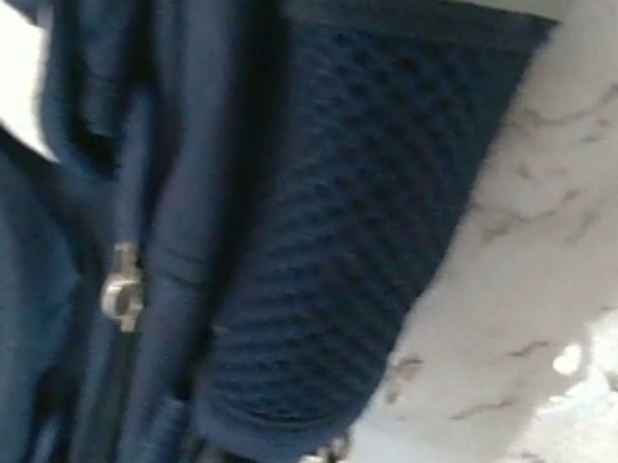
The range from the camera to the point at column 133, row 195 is 0.156 m.
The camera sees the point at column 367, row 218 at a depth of 0.109 m.
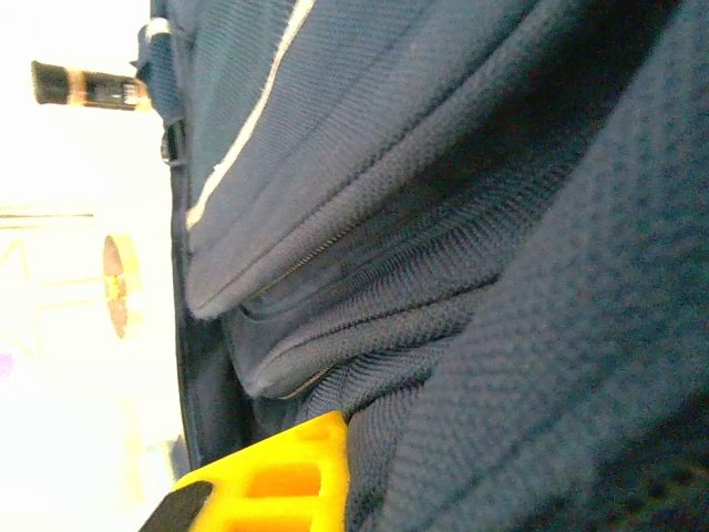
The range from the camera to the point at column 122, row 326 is 0.597 m.
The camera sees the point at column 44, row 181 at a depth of 0.702 m.
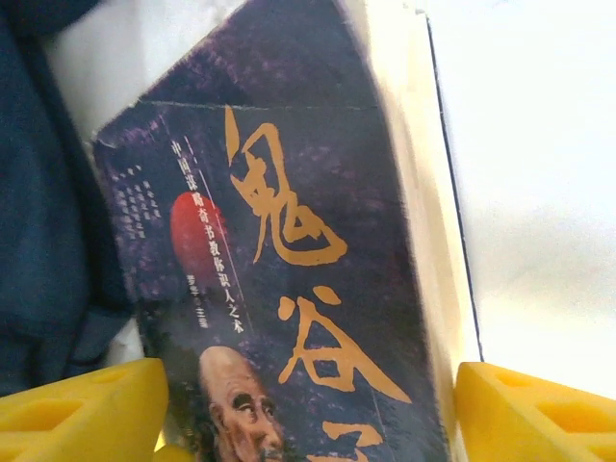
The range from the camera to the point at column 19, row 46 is 0.176 m.
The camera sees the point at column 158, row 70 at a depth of 0.158 m.
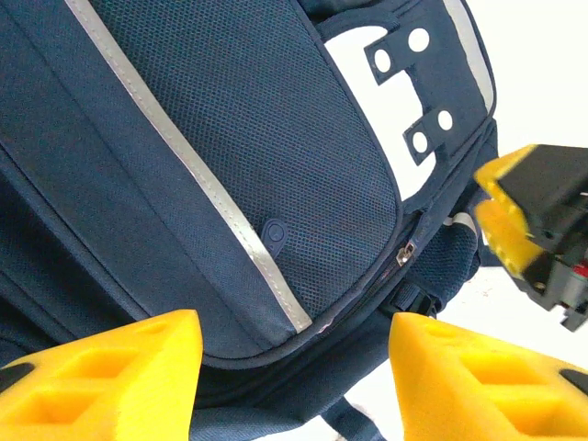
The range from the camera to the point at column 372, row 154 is 0.210 m.
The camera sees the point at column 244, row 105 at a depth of 0.171 m.
